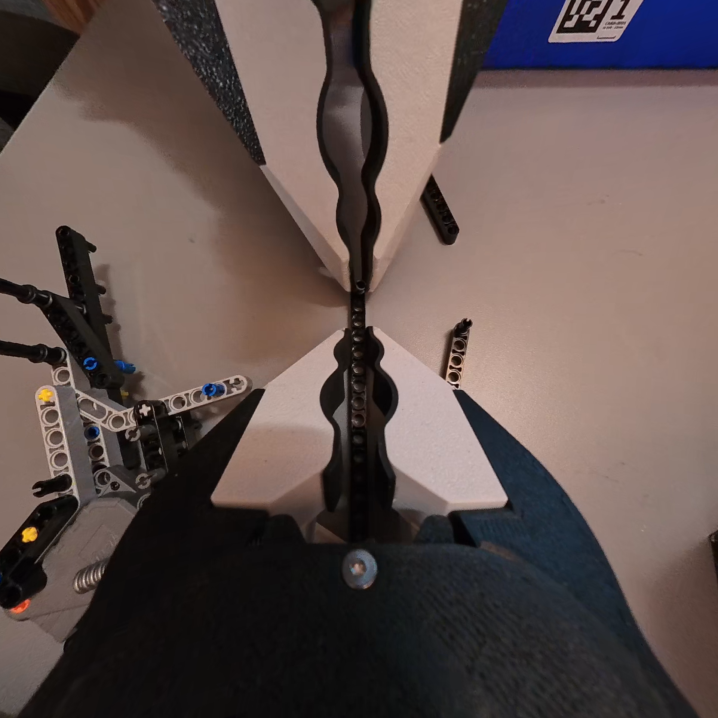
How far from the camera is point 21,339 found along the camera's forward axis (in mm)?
163

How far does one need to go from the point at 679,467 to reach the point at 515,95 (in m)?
0.229

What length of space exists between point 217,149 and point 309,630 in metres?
0.243

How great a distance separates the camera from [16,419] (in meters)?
0.151

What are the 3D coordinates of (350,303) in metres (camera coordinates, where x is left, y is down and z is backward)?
(0.004, -0.028, -0.155)

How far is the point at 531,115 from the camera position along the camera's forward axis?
0.189 m

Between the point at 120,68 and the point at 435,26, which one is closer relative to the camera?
the point at 435,26

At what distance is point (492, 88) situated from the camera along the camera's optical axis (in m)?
0.196

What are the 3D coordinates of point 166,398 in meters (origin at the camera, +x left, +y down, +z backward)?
(0.076, 0.016, -0.119)

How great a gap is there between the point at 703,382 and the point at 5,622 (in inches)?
12.86

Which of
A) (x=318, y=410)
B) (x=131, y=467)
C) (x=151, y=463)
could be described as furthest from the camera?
(x=131, y=467)

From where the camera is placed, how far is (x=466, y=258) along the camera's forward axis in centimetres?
16.4

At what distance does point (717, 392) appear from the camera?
0.457ft

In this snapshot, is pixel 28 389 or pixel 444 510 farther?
pixel 28 389

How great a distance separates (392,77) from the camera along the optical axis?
0.284 feet

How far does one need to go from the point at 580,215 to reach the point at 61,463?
0.267 meters

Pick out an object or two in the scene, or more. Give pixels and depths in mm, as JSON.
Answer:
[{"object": "long black holed beam", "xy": [358, 388], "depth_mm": 146}]

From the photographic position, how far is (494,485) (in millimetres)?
67
